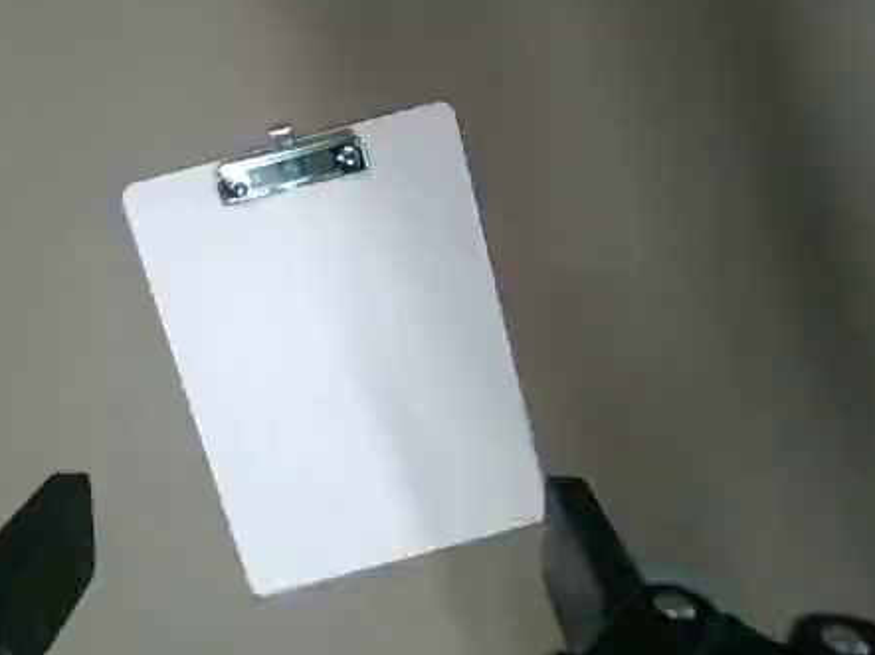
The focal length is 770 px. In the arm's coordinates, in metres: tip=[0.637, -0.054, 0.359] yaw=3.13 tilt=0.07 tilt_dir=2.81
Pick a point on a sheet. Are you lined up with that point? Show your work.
Sheet: pixel (329, 349)
Going straight down, the gripper lands at: (323, 236)
Gap right in the picture ≈ 0.003 m
Gap up in the picture ≈ -0.079 m
Picture right, in the arm's axes = (cos(yaw), sin(yaw)) = (cos(3.13), sin(3.13)) = (-1.000, 0.012)
Picture up, in the arm's axes = (-sin(yaw), cos(yaw)) = (-0.012, -1.000)
Move = gap right × picture right + gap up × picture up = 0.003 × (-1.000, 0.012) + (-0.079) × (-0.012, -1.000) = (-0.002, 0.079) m
New position = tip + move = (0.637, -0.054) + (-0.002, 0.079) = (0.635, 0.025) m
Length of the move = √((-0.002)² + 0.079²) = 0.079 m
Lined up (within 0.02 m)? 0.079 ≥ 0.02, so no
